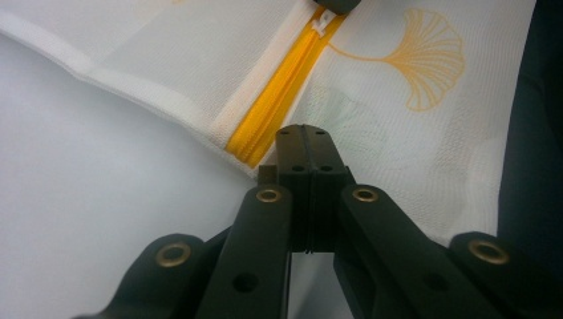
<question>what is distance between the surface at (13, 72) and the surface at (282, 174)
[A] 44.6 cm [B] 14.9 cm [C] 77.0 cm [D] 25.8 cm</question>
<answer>[B] 14.9 cm</answer>
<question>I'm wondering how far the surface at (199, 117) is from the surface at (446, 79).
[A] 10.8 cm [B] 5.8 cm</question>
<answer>[A] 10.8 cm</answer>
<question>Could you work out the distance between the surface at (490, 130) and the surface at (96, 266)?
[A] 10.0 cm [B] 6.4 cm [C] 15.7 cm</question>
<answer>[C] 15.7 cm</answer>
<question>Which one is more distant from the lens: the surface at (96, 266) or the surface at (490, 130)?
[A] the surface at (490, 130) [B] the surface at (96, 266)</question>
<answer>[A] the surface at (490, 130)</answer>
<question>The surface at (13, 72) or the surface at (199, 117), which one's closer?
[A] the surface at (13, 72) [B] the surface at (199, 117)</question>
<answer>[B] the surface at (199, 117)</answer>
